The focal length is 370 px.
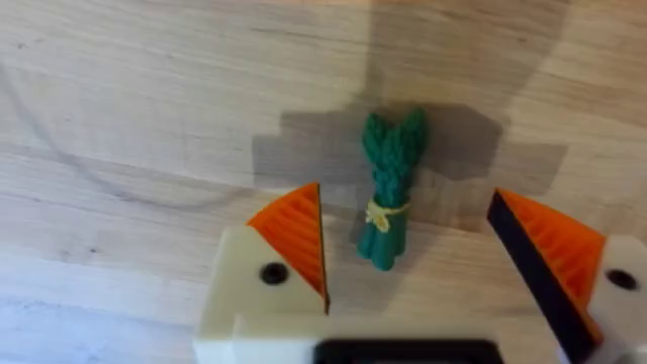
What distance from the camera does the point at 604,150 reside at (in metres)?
0.212

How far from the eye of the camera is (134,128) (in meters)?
0.204

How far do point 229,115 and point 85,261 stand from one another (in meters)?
0.159

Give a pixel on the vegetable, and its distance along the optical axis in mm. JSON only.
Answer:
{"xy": [389, 192], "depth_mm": 201}

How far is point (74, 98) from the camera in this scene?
19.5 cm

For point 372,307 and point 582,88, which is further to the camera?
point 372,307

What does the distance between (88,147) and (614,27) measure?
0.923ft

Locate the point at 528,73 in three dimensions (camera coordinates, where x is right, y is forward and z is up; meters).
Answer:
(0.106, 0.189, 0.058)

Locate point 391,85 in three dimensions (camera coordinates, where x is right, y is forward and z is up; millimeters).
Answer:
(37, 192, 52)

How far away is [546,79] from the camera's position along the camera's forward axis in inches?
7.49

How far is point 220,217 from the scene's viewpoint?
238 mm

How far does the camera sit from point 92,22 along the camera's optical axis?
0.575 feet

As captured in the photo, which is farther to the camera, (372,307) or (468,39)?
(372,307)

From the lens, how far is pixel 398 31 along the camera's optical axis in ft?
0.584

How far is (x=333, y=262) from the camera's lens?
25.9cm

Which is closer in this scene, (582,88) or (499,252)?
(582,88)

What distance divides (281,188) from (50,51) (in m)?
0.137

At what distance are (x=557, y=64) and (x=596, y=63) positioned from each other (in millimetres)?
20
